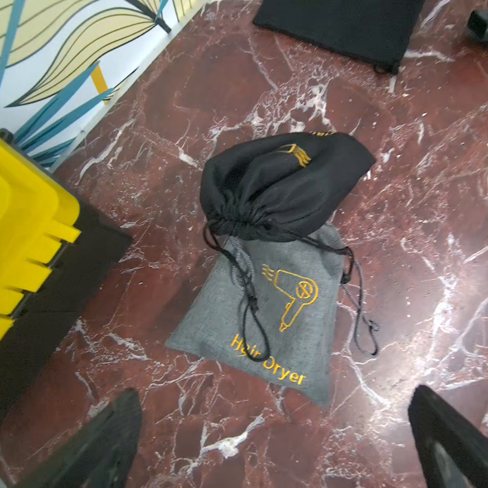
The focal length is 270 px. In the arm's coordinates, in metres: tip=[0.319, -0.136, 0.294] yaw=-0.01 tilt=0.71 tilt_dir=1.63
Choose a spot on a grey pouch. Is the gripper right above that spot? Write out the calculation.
Grey pouch: at (296, 271)
Going straight down, the gripper lands at: (286, 341)
Error right in the image: about 0.011 m
Error up in the image: about 0.068 m
Image right, in the arm's axes = (cos(yaw), sin(yaw)) = (cos(-0.01), sin(-0.01)) = (1.000, -0.010)
Image up, in the arm's axes = (-sin(yaw), cos(yaw)) = (0.010, 1.000)
Move = error right * image right + error up * image up = 0.011 * (1.000, -0.010) + 0.068 * (0.010, 1.000) = (0.012, 0.068) m
Goal = tip + move = (0.319, -0.136) + (0.012, 0.068) = (0.331, -0.068) m
Length of the move = sqrt(0.012^2 + 0.068^2) = 0.069 m
Lined up (within 0.02 m)? 0.069 >= 0.02, so no
